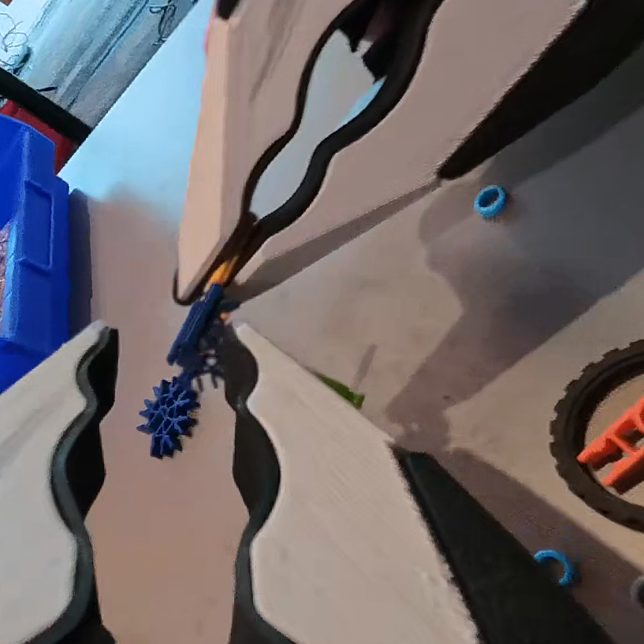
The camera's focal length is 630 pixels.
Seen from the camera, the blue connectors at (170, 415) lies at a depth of 27 cm.
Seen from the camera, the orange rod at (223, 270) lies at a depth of 16 cm.
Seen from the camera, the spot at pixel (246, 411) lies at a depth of 10 cm.
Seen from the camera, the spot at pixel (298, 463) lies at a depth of 9 cm.
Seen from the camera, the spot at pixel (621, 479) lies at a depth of 16 cm.
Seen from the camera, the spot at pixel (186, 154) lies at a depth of 37 cm.
